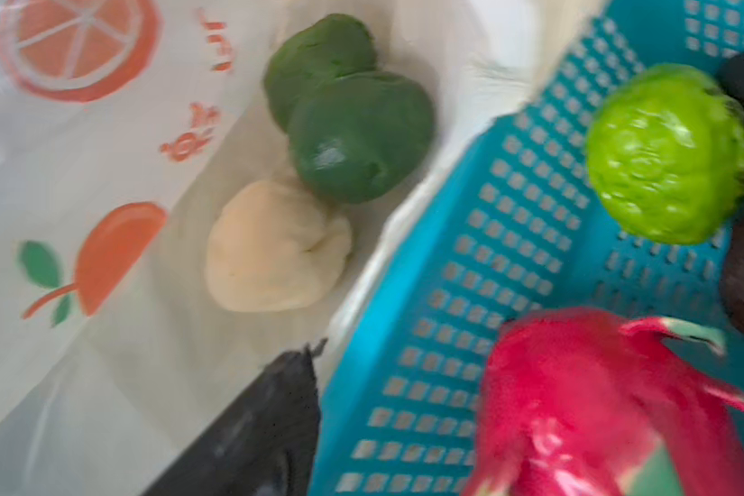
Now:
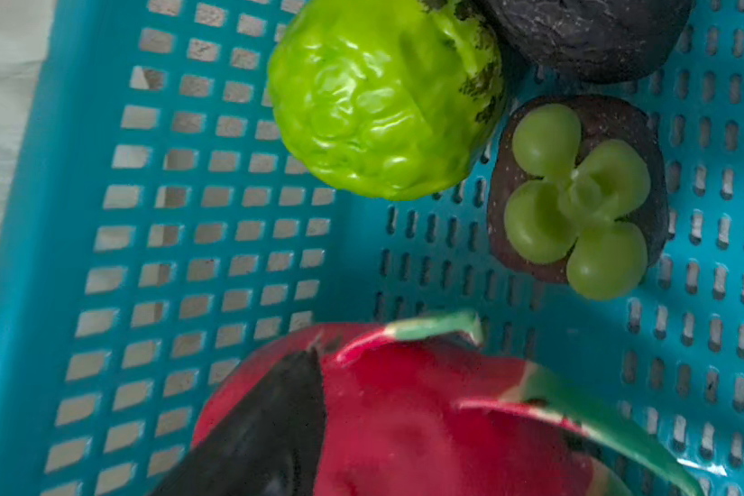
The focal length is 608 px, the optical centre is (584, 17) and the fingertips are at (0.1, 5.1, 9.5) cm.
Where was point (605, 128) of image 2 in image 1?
out of view
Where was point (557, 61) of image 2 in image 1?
out of view
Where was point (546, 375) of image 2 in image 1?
out of view
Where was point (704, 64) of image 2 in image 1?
out of view
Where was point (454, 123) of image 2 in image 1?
[722, 197]
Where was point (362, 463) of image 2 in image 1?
[650, 399]
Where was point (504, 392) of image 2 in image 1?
[736, 395]
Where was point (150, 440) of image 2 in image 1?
[453, 344]
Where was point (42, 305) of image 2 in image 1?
[453, 218]
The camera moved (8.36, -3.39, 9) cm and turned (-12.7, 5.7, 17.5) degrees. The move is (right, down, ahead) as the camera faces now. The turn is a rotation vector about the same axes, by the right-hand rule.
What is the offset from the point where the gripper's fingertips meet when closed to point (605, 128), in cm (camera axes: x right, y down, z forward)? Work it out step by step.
Same point in image 1: out of view, so can't triangulate
Estimated depth ≈ 18.2 cm
Right of the camera ≈ 0.6 cm
Down from the camera ≈ 3.1 cm
Offset = (right, down, depth) - fingertips = (0.6, 3.1, 18.2) - (0.1, 5.1, 9.5) = (0.5, -2.0, 8.7) cm
Between the fingers? no
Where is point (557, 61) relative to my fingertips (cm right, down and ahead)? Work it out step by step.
Same point in image 1: out of view, so can't triangulate
Estimated depth ≈ 19.6 cm
Right of the camera = (x - centre x) × depth / focal length = (557 - 584) × 19.6 / 608 = -0.9 cm
Down from the camera = (y - centre y) × depth / focal length = (61 - 17) × 19.6 / 608 = 1.4 cm
Offset = (right, down, depth) - fingertips = (-0.9, 1.4, 19.6) - (0.1, 5.1, 9.5) = (-1.0, -3.7, 10.1) cm
Between the fingers? no
